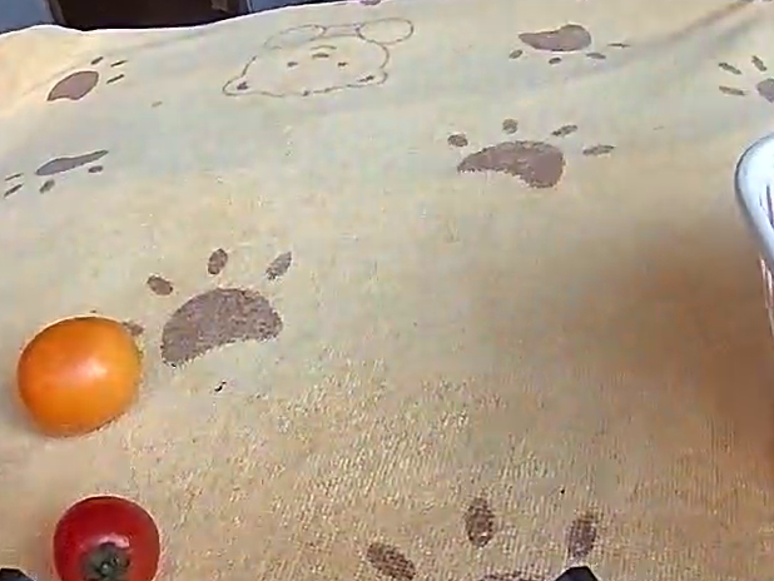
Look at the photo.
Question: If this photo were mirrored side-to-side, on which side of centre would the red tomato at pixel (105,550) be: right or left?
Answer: right

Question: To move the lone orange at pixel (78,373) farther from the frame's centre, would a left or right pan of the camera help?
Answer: right

